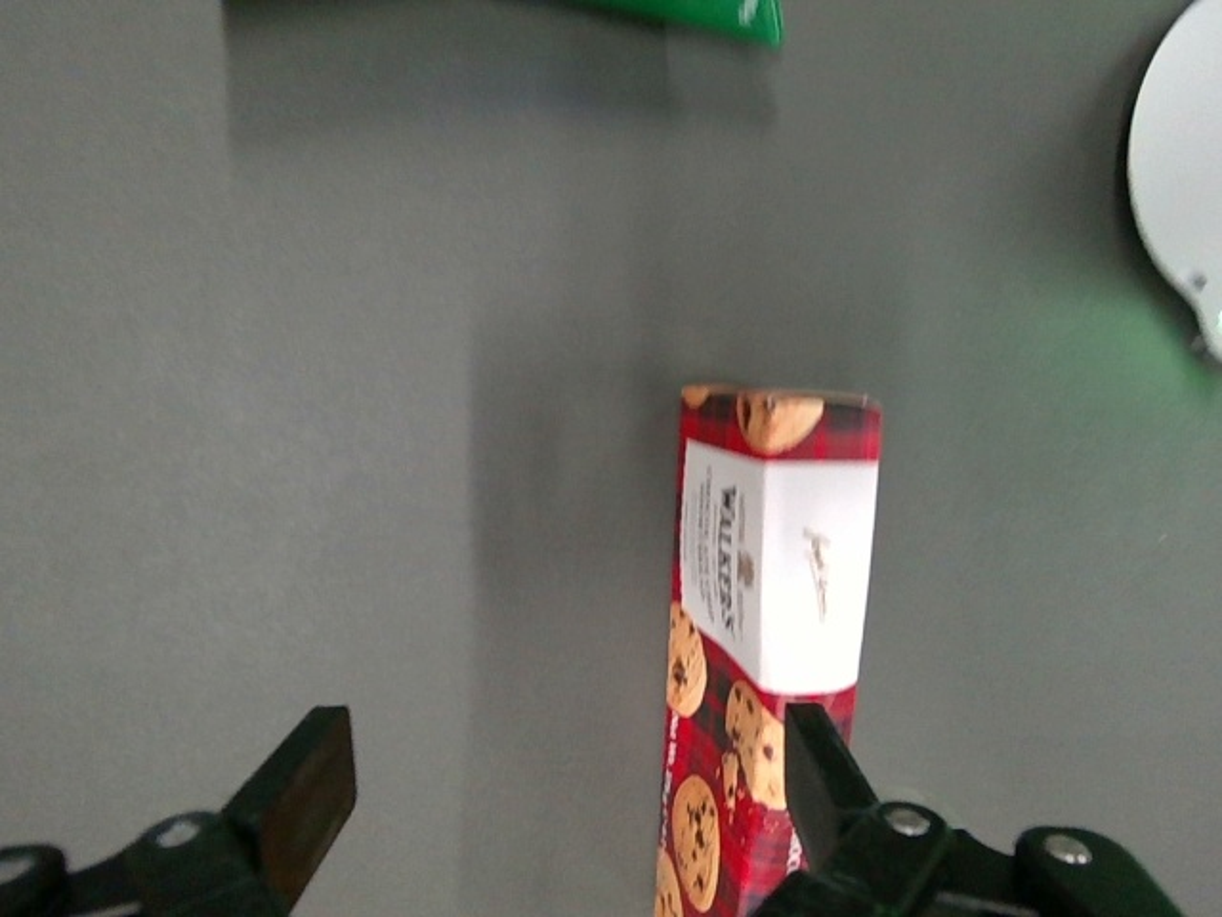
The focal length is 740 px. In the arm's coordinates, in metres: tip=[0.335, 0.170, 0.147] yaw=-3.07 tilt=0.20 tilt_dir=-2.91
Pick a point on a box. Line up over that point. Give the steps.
Box: at (778, 467)
Where the gripper would land: (517, 552)
Offset right in the image ≈ 0.074 m
Offset up in the image ≈ 0.044 m
Image right, in the arm's axes = (cos(yaw), sin(yaw)) = (cos(-3.07), sin(-3.07)) = (-0.997, -0.072)
Image up, in the arm's axes = (-sin(yaw), cos(yaw)) = (0.072, -0.997)
Move = offset right × image right + offset up × image up = 0.074 × (-0.997, -0.072) + 0.044 × (0.072, -0.997) = (-0.071, -0.049) m
Target = tip + move = (0.335, 0.170) + (-0.071, -0.049) = (0.264, 0.121) m
Length of the move = √((-0.071)² + (-0.049)²) = 0.086 m
Lined up already (within 0.02 m)? 0.086 ≥ 0.02, so no
